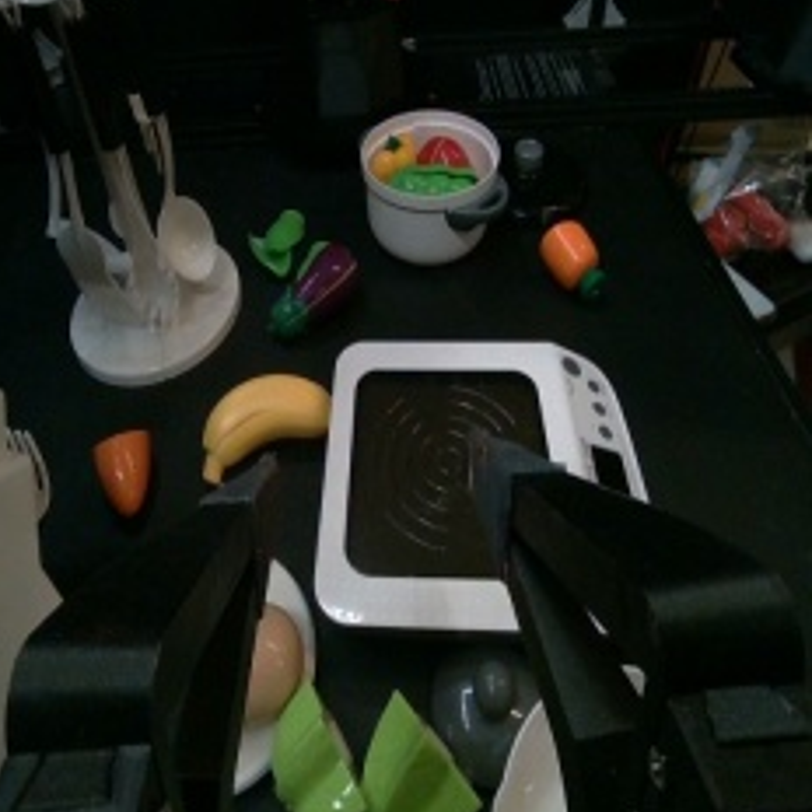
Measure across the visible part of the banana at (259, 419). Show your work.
Actual size ≈ 8.0 cm
Edge pixels: (205, 445), (325, 389)
Apparent size = sqrt((325 - 205)^2 + (445 - 389)^2) = 132 px
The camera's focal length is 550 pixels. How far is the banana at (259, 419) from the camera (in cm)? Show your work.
Depth = focal length * actual size / apparent size = 550 * 8.0 / 132 = 33.3 cm
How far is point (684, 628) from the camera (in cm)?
7.2
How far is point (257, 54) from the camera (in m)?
0.631
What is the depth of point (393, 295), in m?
0.439
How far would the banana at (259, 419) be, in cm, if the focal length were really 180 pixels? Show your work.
Depth = focal length * actual size / apparent size = 180 * 8.0 / 132 = 10.9 cm
